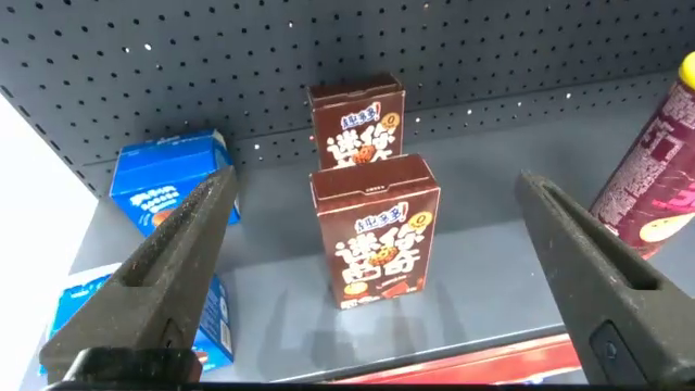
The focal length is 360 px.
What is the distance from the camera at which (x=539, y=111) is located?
0.510m

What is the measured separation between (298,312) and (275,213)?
14.0 cm

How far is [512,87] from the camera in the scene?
47.9cm

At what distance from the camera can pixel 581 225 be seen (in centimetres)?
9.7

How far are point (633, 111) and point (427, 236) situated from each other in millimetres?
444

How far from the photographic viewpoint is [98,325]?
0.067 m

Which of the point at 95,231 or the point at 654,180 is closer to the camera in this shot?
the point at 654,180

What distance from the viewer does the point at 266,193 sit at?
472 mm

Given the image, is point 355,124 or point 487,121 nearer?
point 355,124

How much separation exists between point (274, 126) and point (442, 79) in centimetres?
23.3

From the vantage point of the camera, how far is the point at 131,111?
0.435m

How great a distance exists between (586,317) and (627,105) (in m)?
0.581

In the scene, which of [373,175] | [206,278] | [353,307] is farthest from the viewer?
[353,307]

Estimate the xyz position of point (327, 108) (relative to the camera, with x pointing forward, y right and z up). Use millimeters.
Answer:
(388, -24, 99)

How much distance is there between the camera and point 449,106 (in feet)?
1.610

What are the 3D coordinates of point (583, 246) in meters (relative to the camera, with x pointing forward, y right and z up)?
(0.089, 0.059, -0.012)

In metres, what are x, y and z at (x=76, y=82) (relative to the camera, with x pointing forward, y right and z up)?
(0.399, -0.312, 0.133)

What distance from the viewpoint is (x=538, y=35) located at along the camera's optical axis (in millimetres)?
427

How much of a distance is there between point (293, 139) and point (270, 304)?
0.237 m

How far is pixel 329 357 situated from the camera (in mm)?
324

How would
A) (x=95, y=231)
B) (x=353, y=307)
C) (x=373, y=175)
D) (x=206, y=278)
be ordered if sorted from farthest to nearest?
(x=95, y=231)
(x=353, y=307)
(x=373, y=175)
(x=206, y=278)

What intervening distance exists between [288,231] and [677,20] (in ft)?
1.773

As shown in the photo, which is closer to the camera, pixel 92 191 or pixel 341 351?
pixel 341 351
